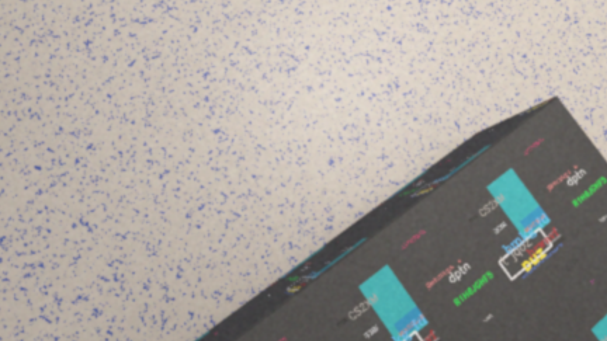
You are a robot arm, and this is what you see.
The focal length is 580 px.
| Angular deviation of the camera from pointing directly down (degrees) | 17 |
